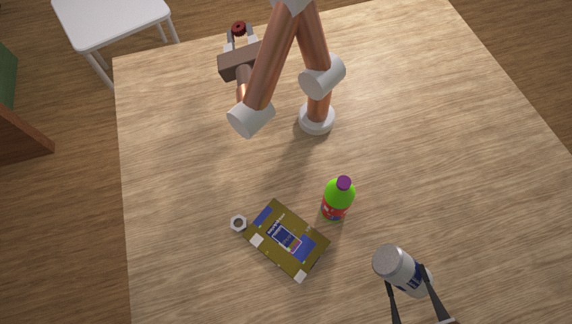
Question: How far does the can at (400, 270) lie from the point of view of this shot?
A) 0.84 m
B) 0.38 m
C) 1.25 m
D) 0.57 m
Answer: D)

Question: Is it the nut at (237, 219) or the bottle at (337, 198) that's farther from the camera?
A) the bottle
B) the nut
Answer: B)

Question: In this picture, how far from the camera is the book at (287, 239)?
A) 1.13 m
B) 0.76 m
Answer: B)

Question: Distance of the spot at (49, 303) from the lens?
A) 2.73 m
B) 0.63 m
C) 1.31 m
Answer: C)

Question: What distance separates the bottle at (337, 198) from the book at (287, 239)?
A) 0.10 m
B) 0.18 m
Answer: B)

Question: Work out how far the spot at (432, 291) is from the camera's viewpoint.
A) 0.80 m
B) 0.56 m
C) 1.65 m
D) 1.15 m
Answer: B)

